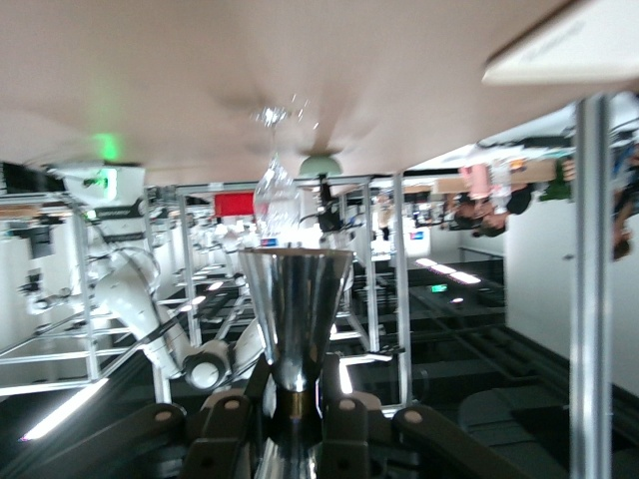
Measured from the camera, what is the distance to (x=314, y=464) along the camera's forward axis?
5.45 inches

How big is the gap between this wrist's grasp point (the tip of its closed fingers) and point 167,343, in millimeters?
1025

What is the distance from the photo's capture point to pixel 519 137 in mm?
1134

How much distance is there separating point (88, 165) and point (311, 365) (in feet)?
3.493

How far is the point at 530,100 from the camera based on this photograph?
2.067 feet

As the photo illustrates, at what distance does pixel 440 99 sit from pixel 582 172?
26.3cm

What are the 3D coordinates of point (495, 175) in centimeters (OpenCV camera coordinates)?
(73.0, -29.0, 162.6)

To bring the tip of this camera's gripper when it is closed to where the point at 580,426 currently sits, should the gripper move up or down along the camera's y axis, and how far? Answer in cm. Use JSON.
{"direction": "down", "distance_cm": 26.6}

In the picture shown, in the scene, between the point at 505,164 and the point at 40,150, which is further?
the point at 505,164

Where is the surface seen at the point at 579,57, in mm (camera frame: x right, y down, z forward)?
(291, -211, 434)

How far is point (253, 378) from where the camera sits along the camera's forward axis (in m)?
0.138

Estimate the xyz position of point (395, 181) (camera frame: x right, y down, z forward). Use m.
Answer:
(0.343, -0.293, 1.814)

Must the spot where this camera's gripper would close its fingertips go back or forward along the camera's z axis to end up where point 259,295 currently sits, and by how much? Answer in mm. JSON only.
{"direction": "back", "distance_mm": 33}

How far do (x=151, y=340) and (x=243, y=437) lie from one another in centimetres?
107.3

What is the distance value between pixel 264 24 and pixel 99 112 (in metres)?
0.348

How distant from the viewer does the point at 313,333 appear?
132 mm

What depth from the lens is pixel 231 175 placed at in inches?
59.72

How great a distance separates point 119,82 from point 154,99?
0.070m

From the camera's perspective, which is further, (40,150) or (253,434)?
(40,150)

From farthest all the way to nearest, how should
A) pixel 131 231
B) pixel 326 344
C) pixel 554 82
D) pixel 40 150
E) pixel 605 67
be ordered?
1. pixel 131 231
2. pixel 40 150
3. pixel 554 82
4. pixel 605 67
5. pixel 326 344

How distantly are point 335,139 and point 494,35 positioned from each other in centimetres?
52.8

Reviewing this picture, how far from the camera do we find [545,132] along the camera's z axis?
3.604 feet

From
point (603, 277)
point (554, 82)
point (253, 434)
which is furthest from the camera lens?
point (603, 277)

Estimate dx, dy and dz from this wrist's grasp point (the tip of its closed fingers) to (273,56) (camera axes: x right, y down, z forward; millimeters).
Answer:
(-40, -253, 227)

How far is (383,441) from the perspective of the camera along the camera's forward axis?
10.8cm

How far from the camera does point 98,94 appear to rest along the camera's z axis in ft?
1.536

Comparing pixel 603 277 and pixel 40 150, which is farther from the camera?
pixel 40 150
